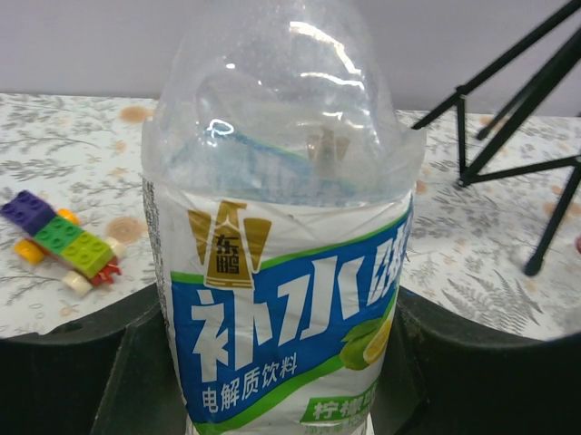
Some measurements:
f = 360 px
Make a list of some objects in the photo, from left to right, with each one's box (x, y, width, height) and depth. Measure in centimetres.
- toy block car: [0, 190, 125, 106]; 32.9 cm
- black metal tripod: [412, 0, 169, 276]; 36.9 cm

